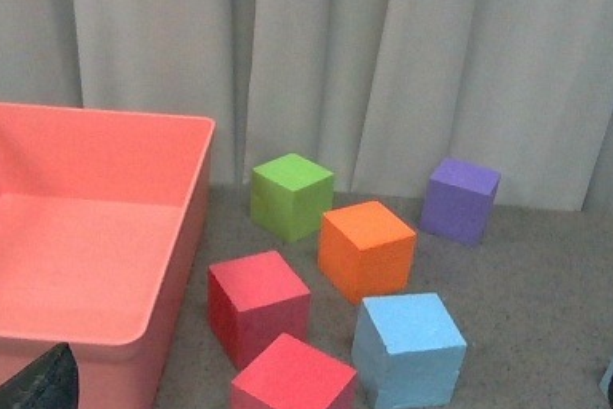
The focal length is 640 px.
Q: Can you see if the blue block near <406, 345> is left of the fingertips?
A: no
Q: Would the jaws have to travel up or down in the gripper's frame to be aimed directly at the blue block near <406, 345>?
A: down
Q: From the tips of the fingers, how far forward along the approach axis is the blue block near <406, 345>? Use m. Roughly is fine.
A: 0.26
